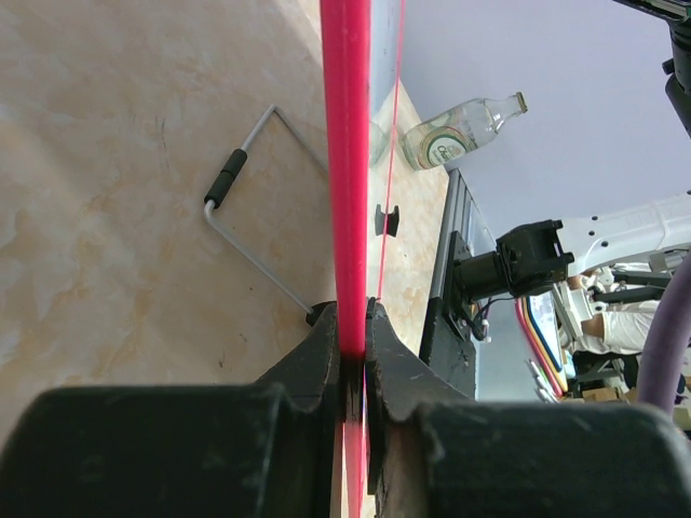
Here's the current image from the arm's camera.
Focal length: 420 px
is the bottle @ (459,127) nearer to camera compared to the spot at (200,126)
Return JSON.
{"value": false}

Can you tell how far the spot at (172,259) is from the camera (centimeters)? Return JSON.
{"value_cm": 23}

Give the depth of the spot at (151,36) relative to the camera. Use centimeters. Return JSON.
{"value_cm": 26}

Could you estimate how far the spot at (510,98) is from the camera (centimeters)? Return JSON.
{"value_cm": 55}

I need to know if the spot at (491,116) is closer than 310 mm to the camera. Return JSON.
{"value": false}

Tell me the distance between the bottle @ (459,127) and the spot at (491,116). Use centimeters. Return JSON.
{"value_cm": 4}

